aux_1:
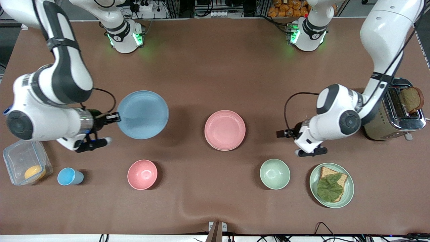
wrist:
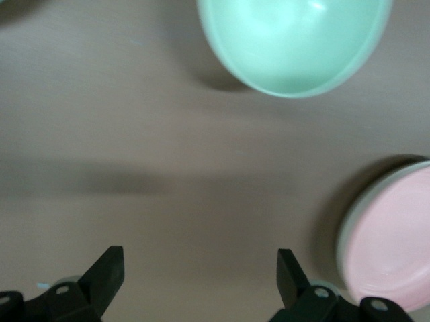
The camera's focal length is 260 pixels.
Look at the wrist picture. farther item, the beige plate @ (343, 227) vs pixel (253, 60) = beige plate @ (343, 227)
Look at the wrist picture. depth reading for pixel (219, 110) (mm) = 247
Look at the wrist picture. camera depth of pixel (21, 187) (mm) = 238
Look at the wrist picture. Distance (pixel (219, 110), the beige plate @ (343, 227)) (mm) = 195
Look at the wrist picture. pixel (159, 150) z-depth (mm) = 249
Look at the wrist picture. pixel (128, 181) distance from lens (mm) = 254
